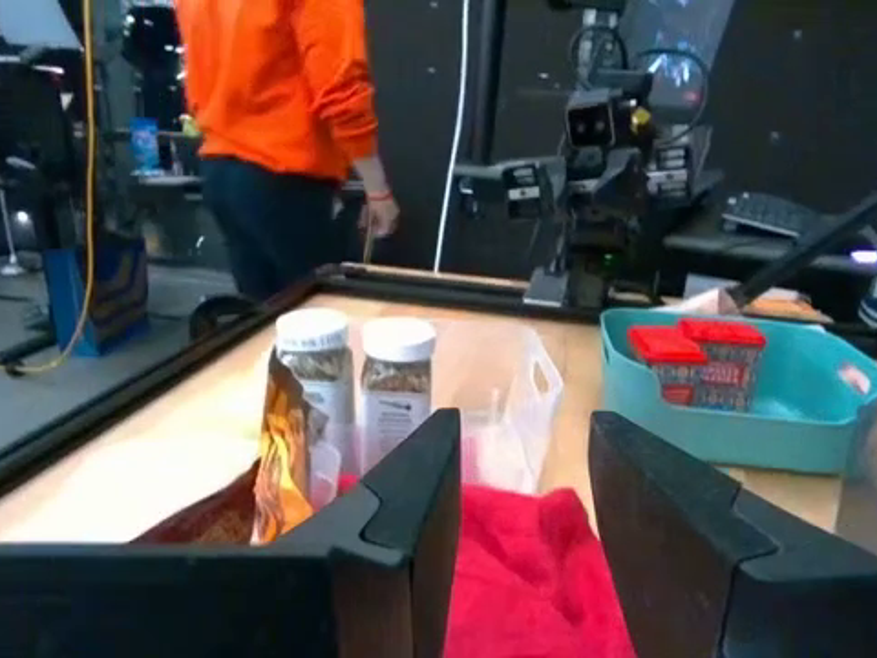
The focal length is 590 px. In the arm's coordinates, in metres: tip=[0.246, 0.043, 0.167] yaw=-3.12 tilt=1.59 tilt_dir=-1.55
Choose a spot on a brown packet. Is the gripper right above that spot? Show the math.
Brown packet: at (278, 481)
Going straight down, the gripper lands: below the image
Error right in the image ~ -0.080 m
Error up in the image ~ 0.118 m
Image right, in the arm's axes = (cos(yaw), sin(yaw)) = (cos(-3.12), sin(-3.12)) = (-1.000, -0.022)
Image up, in the arm's axes = (-sin(yaw), cos(yaw)) = (0.022, -1.000)
Move = error right * image right + error up * image up = -0.080 * (-1.000, -0.022) + 0.118 * (0.022, -1.000) = (0.083, -0.116) m
Target = tip + move = (0.246, 0.043) + (0.083, -0.116) = (0.329, -0.073) m
Distance to move = sqrt(0.083**2 + (-0.116)**2) = 0.143 m
Lined up (within 0.02 m)? 0.143 >= 0.02, so no
